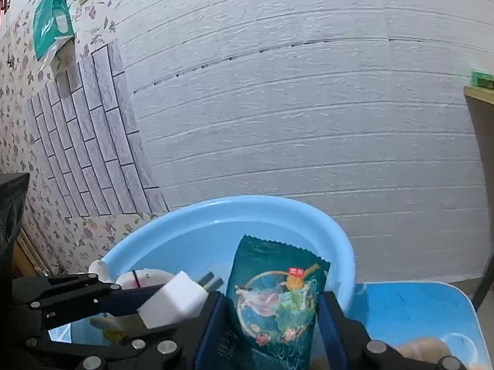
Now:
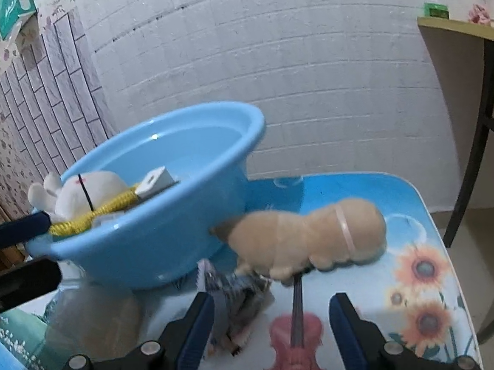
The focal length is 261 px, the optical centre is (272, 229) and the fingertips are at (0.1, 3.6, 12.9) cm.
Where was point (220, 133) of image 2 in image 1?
[288, 234]
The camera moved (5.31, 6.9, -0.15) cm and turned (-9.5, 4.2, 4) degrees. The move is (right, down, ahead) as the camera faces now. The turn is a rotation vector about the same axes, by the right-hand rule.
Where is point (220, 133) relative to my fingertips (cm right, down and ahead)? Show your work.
Same point in image 1: (288, 234)
Lens distortion: too large to triangulate
Depth by eye ~ 27.6 cm
Right of the camera ~ -5.9 cm
Down from the camera ~ -10.9 cm
From the fingertips = (right, down, depth) - fingertips = (-5.9, -10.9, 27.6) - (0.1, 3.6, 12.9) = (-6.0, -14.5, 14.7) cm
Between the fingers? no
